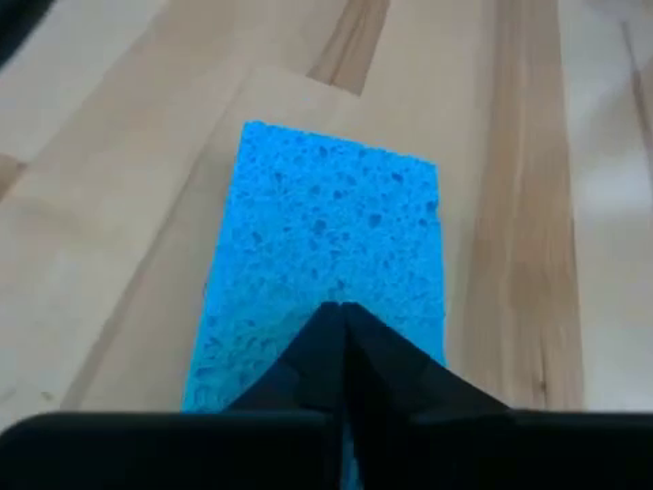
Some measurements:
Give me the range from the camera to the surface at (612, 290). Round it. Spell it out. fifteen centimetres
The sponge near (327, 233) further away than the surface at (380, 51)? no
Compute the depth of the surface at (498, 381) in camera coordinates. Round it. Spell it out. thirteen centimetres
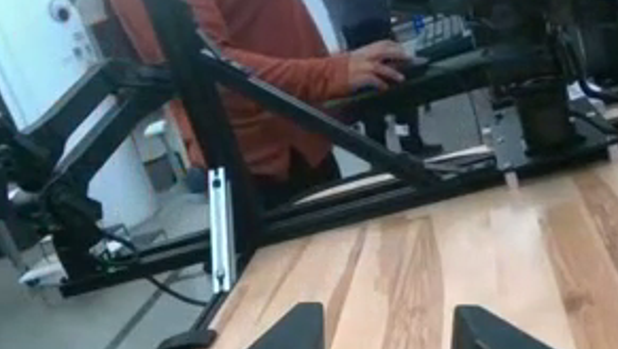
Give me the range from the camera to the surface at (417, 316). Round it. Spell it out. forty-six centimetres
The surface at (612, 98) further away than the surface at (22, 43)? no
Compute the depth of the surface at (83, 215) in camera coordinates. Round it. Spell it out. ninety centimetres
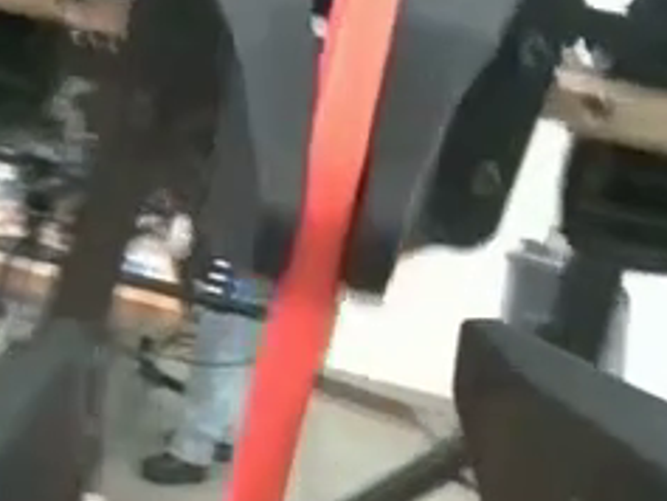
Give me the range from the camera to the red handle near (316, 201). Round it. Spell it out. twelve centimetres
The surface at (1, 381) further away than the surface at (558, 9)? no
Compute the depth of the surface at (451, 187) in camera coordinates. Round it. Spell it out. twenty centimetres
